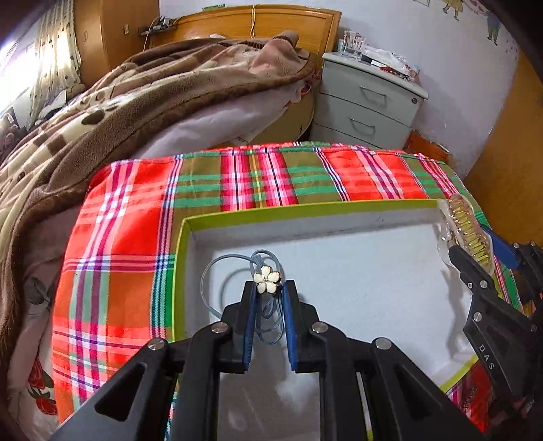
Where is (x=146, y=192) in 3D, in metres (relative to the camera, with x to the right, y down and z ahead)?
(-0.115, -0.038, 0.171)

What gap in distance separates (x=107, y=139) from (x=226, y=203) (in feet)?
0.884

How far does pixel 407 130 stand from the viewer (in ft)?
1.921

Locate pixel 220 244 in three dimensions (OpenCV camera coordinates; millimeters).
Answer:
(-35, 8, 146)

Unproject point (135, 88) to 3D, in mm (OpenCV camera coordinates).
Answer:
(-486, -530, 509)

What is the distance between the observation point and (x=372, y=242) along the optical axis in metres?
0.162

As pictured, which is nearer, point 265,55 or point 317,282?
point 317,282

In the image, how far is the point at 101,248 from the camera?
0.135m

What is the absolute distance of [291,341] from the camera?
2.81 inches

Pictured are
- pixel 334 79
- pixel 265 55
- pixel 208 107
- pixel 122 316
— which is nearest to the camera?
pixel 122 316

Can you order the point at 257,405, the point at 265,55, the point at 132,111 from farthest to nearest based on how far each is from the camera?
the point at 265,55, the point at 132,111, the point at 257,405

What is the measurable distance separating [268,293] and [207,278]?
4.4cm

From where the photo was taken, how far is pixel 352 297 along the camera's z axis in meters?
0.134

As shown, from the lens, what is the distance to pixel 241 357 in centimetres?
6.3

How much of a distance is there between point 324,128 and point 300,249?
2.488 feet

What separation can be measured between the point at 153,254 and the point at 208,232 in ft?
0.166

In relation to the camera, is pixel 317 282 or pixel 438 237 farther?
pixel 438 237

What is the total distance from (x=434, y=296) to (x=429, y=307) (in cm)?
1.3

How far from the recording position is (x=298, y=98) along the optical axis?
0.615 meters

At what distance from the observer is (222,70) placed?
1.252ft

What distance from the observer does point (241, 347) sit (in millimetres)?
67

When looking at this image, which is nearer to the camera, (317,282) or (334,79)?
(317,282)

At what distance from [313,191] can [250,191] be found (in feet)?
0.187
